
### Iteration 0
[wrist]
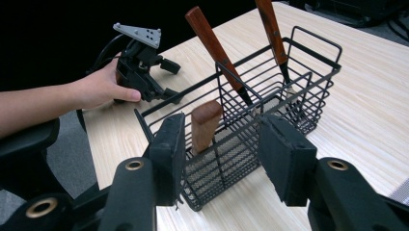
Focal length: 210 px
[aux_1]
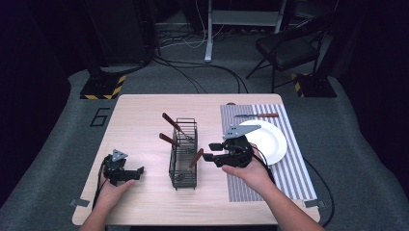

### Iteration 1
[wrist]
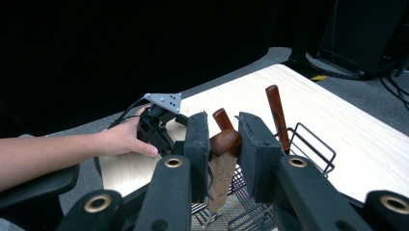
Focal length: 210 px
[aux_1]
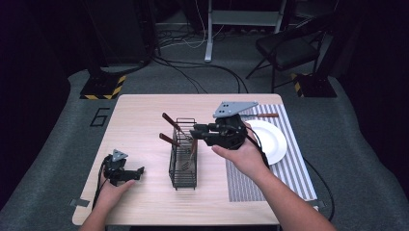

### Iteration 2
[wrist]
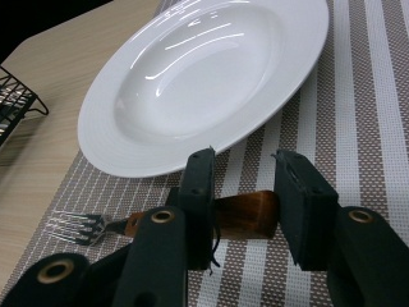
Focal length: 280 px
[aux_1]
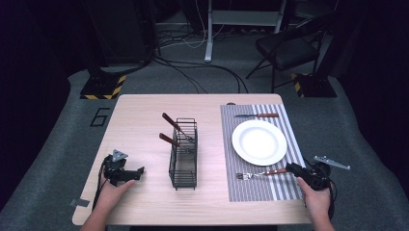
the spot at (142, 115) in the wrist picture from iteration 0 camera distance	218 millimetres.
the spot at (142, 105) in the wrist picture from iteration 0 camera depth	426 millimetres.
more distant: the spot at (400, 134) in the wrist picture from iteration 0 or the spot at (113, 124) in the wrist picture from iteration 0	The spot at (113, 124) in the wrist picture from iteration 0.
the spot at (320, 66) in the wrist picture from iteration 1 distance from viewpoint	1729 millimetres.
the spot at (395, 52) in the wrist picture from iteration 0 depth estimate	392 millimetres.
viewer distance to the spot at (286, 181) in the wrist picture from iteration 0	74 millimetres.
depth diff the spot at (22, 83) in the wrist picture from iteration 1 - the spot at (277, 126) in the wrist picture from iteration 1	505 millimetres.
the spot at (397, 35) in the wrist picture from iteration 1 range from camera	1381 millimetres.
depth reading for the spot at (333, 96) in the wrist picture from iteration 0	351 millimetres.
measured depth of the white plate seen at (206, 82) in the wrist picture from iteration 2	241 millimetres.
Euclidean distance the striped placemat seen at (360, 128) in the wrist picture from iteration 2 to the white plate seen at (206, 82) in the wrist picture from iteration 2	131 millimetres.
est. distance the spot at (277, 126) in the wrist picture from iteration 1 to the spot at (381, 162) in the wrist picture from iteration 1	270 millimetres.
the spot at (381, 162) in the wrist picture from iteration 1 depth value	399 millimetres.
